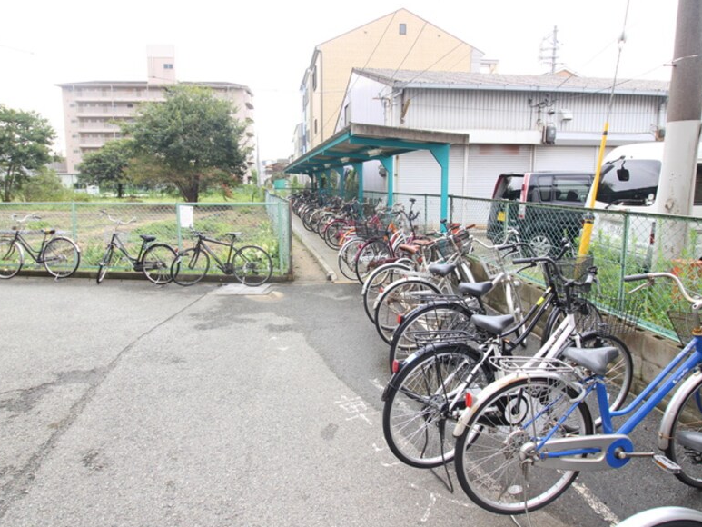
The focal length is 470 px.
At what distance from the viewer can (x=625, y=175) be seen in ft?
19.5

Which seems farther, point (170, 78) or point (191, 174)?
point (170, 78)

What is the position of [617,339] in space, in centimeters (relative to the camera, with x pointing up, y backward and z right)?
(-49, -307, 171)

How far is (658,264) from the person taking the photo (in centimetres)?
386

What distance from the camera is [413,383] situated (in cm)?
257

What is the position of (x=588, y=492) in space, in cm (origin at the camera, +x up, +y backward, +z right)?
(-115, -241, 119)

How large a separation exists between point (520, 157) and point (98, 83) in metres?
62.0

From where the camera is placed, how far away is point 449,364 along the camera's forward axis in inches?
102

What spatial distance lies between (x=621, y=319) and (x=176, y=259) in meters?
5.82

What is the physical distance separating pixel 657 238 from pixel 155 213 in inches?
297

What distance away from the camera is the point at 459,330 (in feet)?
9.42

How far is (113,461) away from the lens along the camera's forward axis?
8.62 feet

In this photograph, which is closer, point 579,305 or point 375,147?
point 579,305

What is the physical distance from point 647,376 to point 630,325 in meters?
0.37

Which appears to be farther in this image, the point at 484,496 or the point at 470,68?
the point at 470,68

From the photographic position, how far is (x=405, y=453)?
8.45ft

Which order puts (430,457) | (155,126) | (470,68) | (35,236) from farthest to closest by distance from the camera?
(470,68)
(155,126)
(35,236)
(430,457)

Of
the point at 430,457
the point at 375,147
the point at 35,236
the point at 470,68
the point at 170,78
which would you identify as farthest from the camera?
the point at 170,78

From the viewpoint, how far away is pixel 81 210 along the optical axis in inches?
322

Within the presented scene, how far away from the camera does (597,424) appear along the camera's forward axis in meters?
2.54

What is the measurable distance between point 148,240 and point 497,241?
5214 millimetres

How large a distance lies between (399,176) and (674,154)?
34.9 ft

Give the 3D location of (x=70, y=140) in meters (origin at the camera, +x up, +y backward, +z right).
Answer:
(16.25, -61.07, -37.03)
